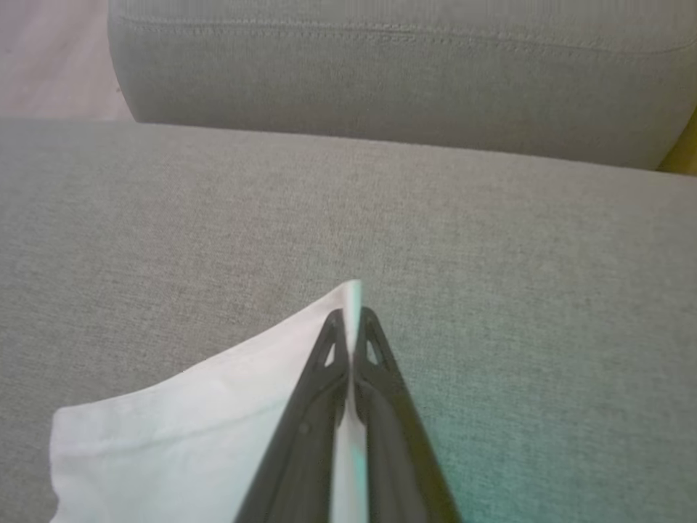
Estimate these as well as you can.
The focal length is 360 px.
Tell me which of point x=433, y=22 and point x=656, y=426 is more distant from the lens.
Point x=433, y=22.
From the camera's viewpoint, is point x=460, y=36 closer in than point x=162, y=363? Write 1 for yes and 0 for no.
0
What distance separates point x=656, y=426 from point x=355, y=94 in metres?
0.309 meters.
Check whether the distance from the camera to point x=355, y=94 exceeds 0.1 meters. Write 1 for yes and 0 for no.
1
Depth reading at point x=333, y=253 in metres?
0.167 meters.
